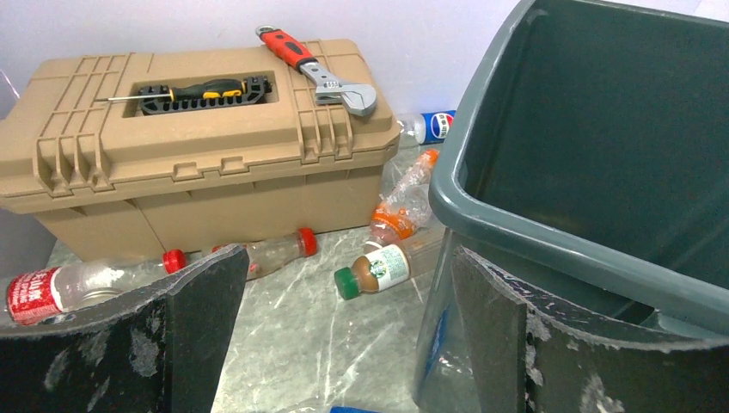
[request] Looking at this photo, what's the depth of the surface at (255, 151)? Give it in inches. Format: JSON
[reply] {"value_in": 16.1}
[request] Looking at this photo, what's the depth of the tan plastic toolbox at (198, 163)? Give it in inches. Format: JSON
[reply] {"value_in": 15.6}
[request] Looking at this photo, what's the depth of the surface at (138, 46)? Give it in inches. Format: JSON
[reply] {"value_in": 21.5}
[request] Looking at this photo, what's the depth of the surface at (707, 169)? Give it in inches. Format: JSON
[reply] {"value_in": 14.4}
[request] Looking at this photo, what's the depth of the surface at (137, 80)? Give it in inches. Format: JSON
[reply] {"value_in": 17.6}
